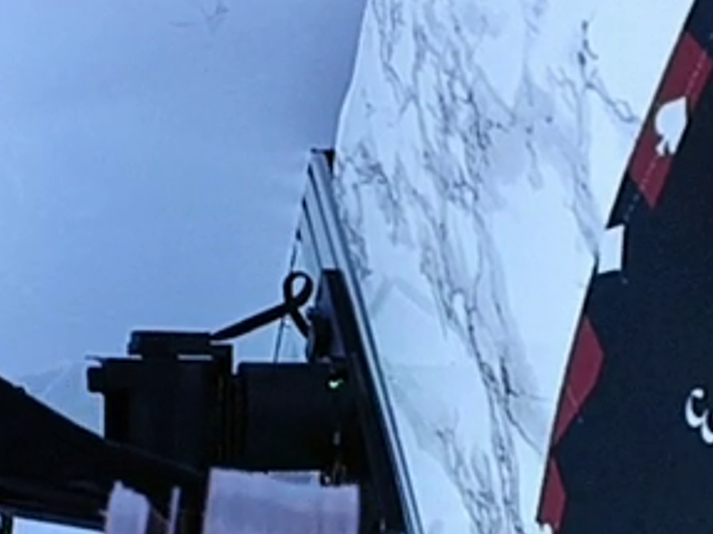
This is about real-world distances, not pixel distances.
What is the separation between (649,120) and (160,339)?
0.297m

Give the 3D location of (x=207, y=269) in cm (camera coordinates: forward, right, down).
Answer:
(70.9, -12.4, 0.2)

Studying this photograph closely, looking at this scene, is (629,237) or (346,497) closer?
(346,497)

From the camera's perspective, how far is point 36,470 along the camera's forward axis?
105 mm

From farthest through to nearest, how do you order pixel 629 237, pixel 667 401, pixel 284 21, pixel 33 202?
1. pixel 33 202
2. pixel 284 21
3. pixel 629 237
4. pixel 667 401

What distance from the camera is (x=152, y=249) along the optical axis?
68.4 centimetres

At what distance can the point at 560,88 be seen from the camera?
0.265 metres

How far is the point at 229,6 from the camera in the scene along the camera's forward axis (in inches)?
21.51

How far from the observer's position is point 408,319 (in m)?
0.406

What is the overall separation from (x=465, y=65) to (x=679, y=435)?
196 millimetres

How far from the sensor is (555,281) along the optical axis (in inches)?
10.46

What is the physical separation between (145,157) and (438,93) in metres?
0.310

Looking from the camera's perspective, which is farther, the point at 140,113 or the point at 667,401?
the point at 140,113

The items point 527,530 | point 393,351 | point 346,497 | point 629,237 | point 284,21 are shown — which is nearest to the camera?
point 346,497

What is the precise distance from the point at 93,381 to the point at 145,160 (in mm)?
255

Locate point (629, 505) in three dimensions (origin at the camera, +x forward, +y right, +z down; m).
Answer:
(0.211, 0.072, 0.061)

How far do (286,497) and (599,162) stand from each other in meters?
0.193

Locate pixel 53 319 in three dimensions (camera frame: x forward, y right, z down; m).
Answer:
(0.718, -0.265, 0.044)

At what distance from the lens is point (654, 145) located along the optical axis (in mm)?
211

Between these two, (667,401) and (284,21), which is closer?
(667,401)

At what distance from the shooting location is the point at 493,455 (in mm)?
303

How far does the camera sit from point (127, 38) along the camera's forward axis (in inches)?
21.72
